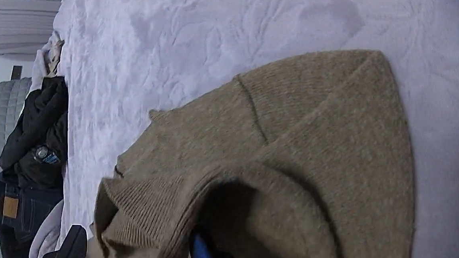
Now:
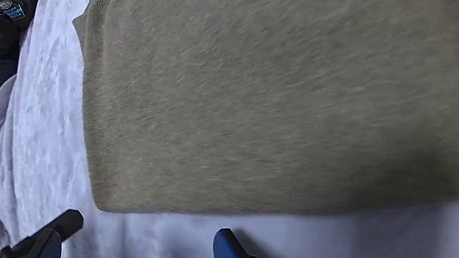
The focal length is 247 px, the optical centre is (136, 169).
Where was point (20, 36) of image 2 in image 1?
[61, 170]
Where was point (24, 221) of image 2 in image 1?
out of view
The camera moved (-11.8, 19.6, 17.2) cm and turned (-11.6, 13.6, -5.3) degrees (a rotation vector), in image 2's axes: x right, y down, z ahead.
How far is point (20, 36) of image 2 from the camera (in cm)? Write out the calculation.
Same point in image 1: (61, 170)
Lens distortion: too large to triangulate
Depth by eye ≈ 59.3 cm
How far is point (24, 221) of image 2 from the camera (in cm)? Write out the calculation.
Same point in image 1: out of view, so can't triangulate
Depth by eye ≈ 57.1 cm
